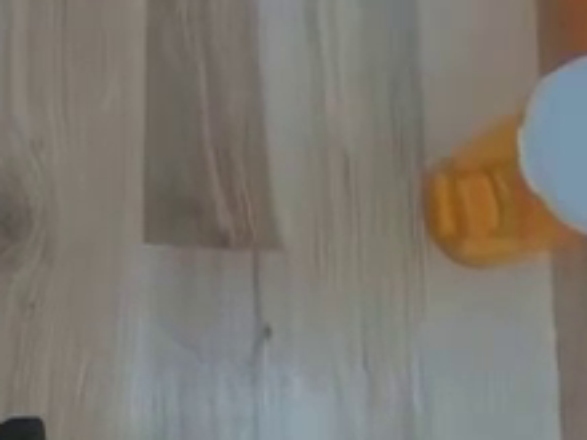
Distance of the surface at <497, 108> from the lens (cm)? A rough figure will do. About 29 cm.
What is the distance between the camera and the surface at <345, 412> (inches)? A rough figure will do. About 10 in.
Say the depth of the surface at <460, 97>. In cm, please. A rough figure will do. About 29 cm.
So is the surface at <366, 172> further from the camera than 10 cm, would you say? Yes.
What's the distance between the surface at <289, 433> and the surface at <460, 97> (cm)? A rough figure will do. About 12 cm.
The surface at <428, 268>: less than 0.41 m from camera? Yes.
